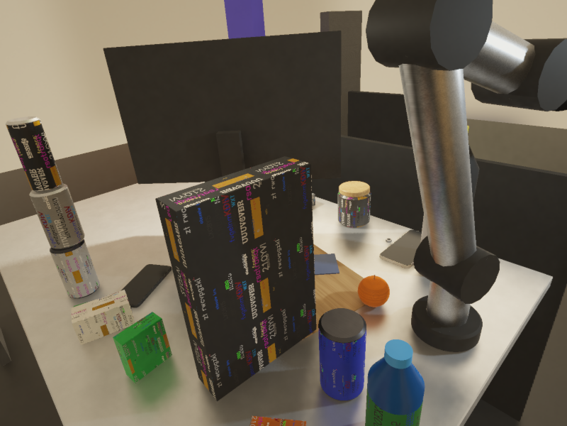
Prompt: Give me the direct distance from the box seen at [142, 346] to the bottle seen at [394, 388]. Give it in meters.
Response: 0.387m

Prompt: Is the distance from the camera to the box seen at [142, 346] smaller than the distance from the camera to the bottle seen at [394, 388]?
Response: No

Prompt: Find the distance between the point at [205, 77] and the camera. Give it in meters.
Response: 0.832m

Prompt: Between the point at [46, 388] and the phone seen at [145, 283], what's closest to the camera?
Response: The phone seen at [145, 283]

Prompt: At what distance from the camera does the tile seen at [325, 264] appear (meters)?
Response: 0.832m

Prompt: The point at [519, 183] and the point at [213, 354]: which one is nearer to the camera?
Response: The point at [213, 354]

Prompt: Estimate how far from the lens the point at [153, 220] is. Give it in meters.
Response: 1.112m

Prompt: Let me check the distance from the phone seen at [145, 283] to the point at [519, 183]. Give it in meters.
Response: 0.933m

